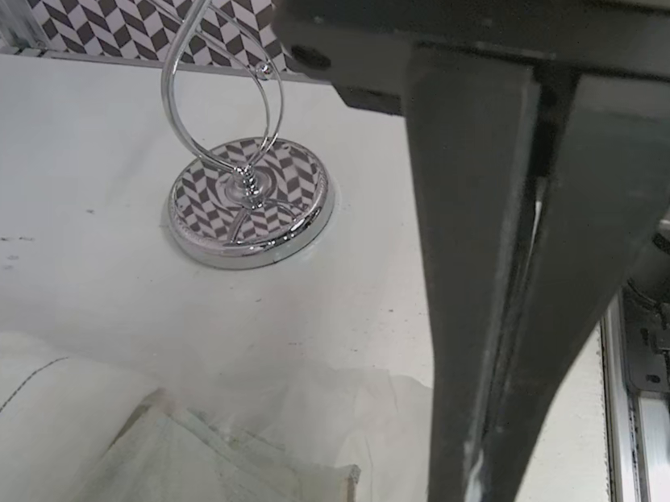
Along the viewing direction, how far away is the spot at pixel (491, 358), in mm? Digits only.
89
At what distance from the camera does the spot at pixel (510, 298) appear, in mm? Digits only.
86
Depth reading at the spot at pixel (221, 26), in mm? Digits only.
664
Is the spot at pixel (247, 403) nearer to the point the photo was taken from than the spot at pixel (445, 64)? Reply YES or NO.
NO.
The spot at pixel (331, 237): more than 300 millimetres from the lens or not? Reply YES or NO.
YES.
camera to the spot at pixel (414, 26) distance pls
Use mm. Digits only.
81
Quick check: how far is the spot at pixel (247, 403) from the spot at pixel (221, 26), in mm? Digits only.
442
